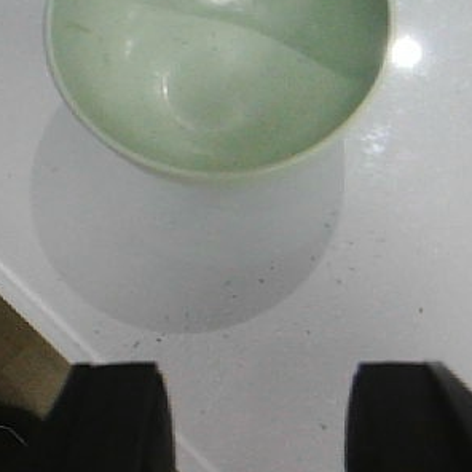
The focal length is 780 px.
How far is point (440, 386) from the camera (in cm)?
10.3
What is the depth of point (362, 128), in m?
0.352
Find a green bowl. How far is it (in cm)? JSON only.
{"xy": [219, 15], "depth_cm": 36.5}
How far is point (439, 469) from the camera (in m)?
0.089
